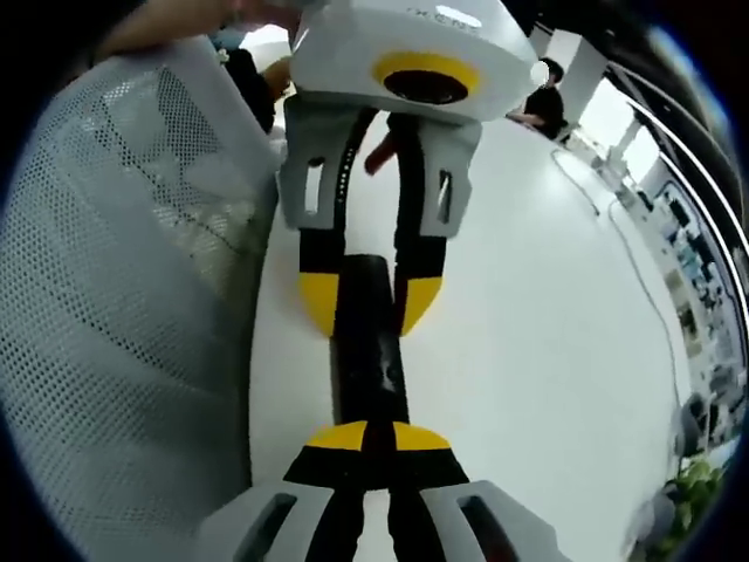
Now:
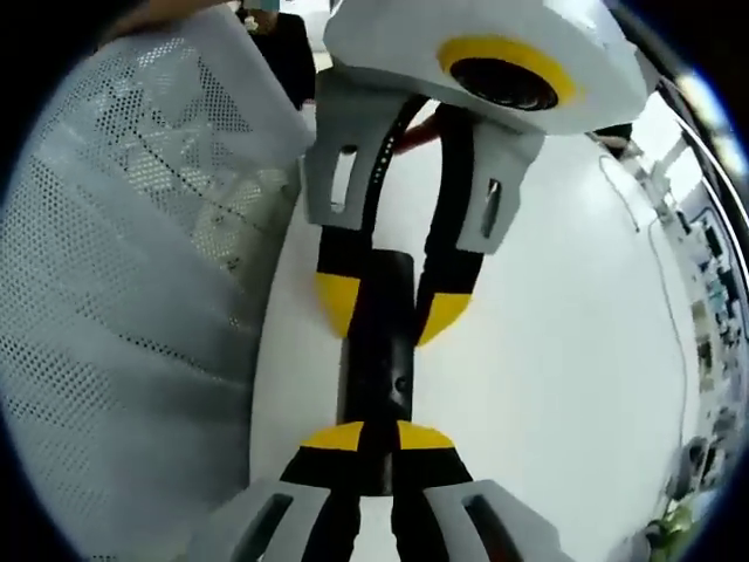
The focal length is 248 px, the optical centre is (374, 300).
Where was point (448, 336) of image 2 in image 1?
[428, 325]
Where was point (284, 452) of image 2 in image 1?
[287, 452]
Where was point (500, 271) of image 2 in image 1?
[468, 262]
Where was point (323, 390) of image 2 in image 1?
[317, 389]
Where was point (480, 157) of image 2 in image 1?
[428, 153]
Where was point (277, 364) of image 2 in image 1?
[270, 370]
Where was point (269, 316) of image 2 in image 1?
[257, 326]
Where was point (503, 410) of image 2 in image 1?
[493, 388]
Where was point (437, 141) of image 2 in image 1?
[394, 157]
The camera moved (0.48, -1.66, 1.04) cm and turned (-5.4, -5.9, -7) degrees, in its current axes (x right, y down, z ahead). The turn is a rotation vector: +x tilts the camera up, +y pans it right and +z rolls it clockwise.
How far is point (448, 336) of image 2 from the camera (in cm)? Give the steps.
In image 1: (428, 325)
Lens distortion: small
Without the rotation = (428, 325) rotated by (5.4, 5.9, 7) degrees = (453, 310)
Disparity in y = 310 - 336 = -26 px
Pixels from centre = 310 - 300 = 10 px
Depth = (focal length * move down - pixels from centre * move ahead) / disparity = (248 * (-1.66) - 10 * 1.04) / (-26) = (-411.68 - 10.4) / (-26) = -422.08 / (-26) = 16.2 cm
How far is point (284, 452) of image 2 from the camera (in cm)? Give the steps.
In image 1: (287, 452)
Lens distortion: too large to triangulate
Depth ~ 12.2 cm
